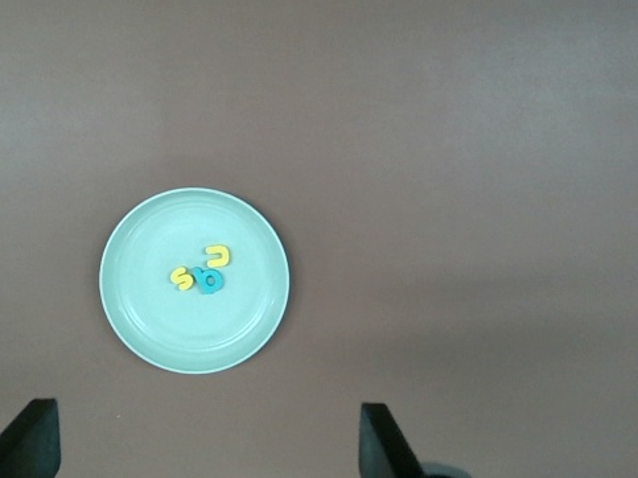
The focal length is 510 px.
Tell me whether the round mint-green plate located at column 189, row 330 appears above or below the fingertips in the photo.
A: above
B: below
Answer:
A
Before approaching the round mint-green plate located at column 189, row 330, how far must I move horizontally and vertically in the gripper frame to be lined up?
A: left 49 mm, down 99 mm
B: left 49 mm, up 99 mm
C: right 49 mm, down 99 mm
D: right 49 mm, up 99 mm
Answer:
A
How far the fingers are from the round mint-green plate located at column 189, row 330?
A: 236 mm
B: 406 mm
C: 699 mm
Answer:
B
